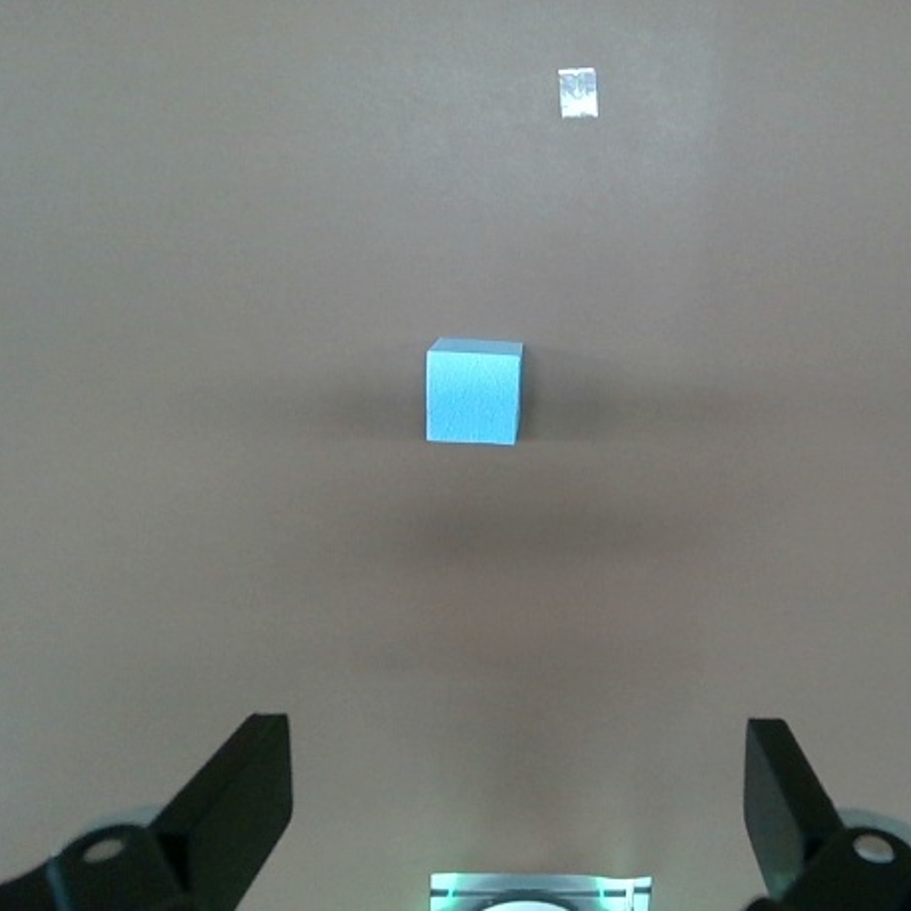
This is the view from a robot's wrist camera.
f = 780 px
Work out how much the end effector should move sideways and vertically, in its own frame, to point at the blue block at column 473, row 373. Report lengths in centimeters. Left: 5.3 cm, up: 7.6 cm
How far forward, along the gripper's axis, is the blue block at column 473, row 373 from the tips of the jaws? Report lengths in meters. 0.345 m
